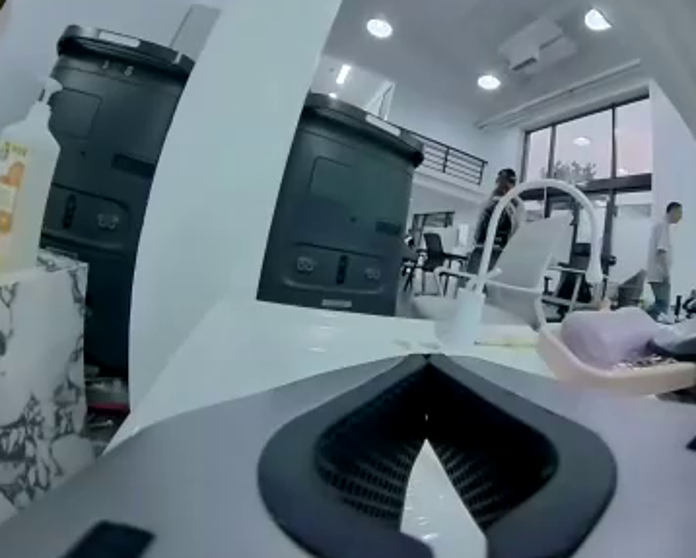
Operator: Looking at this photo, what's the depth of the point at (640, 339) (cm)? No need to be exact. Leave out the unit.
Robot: 15
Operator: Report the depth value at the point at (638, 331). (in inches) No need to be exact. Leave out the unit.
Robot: 6
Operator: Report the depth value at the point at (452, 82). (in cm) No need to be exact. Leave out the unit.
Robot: 543
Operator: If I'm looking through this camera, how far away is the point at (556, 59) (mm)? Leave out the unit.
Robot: 3677
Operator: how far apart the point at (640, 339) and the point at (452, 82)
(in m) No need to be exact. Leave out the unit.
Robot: 7.28
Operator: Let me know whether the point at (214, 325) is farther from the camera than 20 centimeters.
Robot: Yes.
